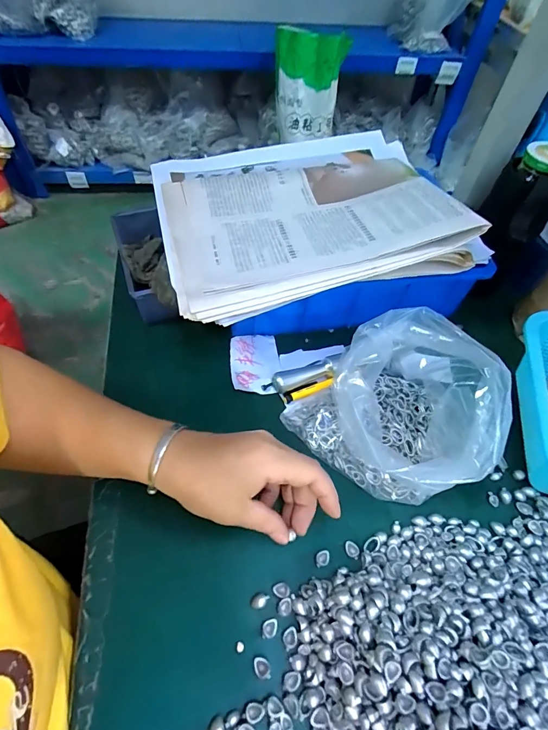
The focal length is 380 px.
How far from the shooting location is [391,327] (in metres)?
0.347

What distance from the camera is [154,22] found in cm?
170.2

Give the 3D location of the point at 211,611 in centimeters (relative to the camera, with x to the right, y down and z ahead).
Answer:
(-4.6, 18.0, 27.5)

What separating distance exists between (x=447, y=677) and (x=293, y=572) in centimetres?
11.4

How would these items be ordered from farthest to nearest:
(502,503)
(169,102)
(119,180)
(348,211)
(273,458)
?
(119,180) > (169,102) > (348,211) > (502,503) > (273,458)

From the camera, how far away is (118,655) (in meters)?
0.257

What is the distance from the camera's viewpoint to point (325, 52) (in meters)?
1.124

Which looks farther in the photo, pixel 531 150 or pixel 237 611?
pixel 531 150

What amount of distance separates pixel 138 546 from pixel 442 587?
0.231 meters

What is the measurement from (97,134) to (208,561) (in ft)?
6.333

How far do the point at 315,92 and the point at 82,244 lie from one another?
1.054 metres

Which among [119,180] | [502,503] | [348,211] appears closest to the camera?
[502,503]

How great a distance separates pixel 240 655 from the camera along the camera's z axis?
10.33 inches

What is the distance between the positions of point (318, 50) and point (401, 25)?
1.438 ft

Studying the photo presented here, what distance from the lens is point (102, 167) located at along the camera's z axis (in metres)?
1.719

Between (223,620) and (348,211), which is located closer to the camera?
(223,620)

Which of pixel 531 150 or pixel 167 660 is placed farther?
pixel 531 150

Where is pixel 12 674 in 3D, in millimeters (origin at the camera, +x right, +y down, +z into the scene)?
(-115, 136, 165)

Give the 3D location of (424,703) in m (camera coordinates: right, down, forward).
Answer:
(0.093, 0.209, 0.232)

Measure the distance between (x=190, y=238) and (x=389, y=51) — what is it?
4.739 ft

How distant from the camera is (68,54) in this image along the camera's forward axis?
141.1cm

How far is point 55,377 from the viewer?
0.944ft

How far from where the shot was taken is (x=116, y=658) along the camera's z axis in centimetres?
25.7
